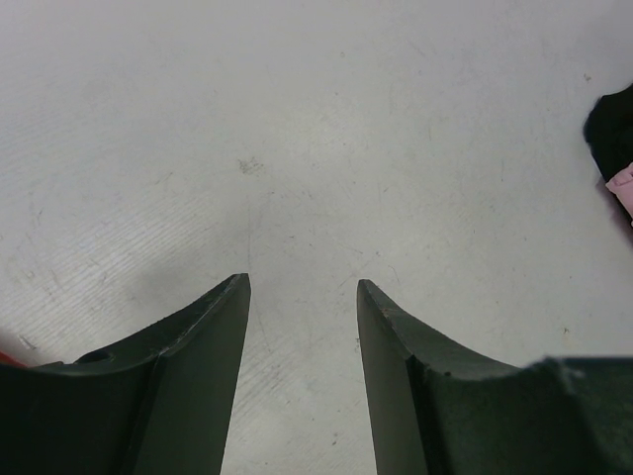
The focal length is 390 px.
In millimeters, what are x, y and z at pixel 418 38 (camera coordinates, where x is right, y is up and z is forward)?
(104, 204, 386)

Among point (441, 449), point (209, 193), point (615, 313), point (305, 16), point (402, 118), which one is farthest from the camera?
point (615, 313)

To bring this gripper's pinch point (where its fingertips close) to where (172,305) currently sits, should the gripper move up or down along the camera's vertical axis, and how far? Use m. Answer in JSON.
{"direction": "down", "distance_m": 0.029}

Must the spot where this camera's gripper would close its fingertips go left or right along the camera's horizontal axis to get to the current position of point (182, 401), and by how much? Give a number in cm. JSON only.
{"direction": "left", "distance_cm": 2.2}

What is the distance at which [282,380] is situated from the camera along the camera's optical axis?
30.8 centimetres

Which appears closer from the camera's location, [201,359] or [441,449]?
[441,449]

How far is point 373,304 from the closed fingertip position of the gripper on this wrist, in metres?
0.04

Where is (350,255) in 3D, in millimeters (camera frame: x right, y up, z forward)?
(31, -12, 339)

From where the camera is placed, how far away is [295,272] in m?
0.32

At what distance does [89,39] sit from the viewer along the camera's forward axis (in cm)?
27.5

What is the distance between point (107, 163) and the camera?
0.896 ft

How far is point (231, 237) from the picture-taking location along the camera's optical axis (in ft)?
0.99

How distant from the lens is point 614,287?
0.47 m

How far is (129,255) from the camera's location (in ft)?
0.90

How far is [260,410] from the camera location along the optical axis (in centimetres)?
30.0

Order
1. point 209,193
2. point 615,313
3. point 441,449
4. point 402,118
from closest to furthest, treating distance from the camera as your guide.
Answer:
1. point 441,449
2. point 209,193
3. point 402,118
4. point 615,313

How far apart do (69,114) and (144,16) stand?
95mm

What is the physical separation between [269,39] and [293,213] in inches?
5.87

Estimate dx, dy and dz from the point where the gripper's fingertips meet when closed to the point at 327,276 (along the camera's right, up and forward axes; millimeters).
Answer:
(16, -12, 180)

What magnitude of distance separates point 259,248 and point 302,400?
127 mm

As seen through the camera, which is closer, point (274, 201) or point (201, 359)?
point (201, 359)

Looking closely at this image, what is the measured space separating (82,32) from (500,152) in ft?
1.30

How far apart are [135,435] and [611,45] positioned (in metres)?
0.67

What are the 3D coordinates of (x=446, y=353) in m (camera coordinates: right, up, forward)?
(0.027, -0.022, 0.078)

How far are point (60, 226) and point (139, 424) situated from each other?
0.25m

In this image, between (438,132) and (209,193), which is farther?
(438,132)

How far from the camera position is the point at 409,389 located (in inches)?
2.61
